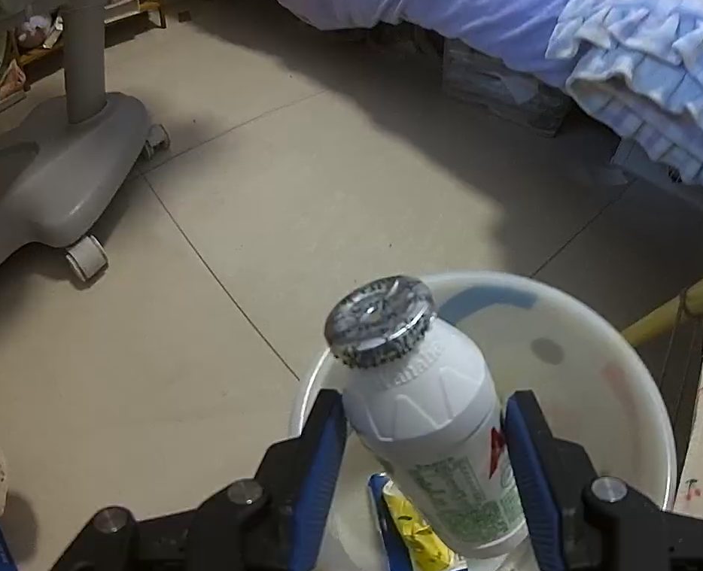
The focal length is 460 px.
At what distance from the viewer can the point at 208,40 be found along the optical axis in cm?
112.4

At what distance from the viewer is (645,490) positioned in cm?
17.8

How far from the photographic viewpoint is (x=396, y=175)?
0.76 meters

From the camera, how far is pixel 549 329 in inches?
9.59

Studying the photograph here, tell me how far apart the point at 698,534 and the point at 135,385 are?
0.58 meters

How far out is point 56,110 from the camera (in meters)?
0.72

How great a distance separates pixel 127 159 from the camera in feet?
2.21

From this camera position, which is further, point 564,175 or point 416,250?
point 564,175

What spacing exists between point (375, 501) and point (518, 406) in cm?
24.3

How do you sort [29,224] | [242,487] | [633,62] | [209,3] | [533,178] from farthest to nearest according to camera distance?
[209,3] → [533,178] → [29,224] → [633,62] → [242,487]

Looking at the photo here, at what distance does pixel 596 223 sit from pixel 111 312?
775 millimetres

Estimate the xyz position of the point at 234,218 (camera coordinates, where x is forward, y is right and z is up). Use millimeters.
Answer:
(695, -182, 102)

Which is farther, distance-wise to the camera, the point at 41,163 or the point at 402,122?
the point at 402,122

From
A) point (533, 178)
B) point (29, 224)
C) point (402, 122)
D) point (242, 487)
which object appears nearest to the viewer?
point (242, 487)

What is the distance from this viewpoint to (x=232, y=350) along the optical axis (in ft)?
1.83

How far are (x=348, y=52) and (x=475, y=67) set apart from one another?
1.211 ft

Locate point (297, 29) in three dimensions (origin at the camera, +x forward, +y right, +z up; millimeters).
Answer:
(1140, -172, 701)

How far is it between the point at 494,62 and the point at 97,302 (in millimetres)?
801

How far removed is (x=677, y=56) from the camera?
13.15 inches

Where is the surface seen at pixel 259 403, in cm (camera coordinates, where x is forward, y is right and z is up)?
(51.8, -10.9, -13.5)

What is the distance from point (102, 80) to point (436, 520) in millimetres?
810

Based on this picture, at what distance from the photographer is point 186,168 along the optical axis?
772mm
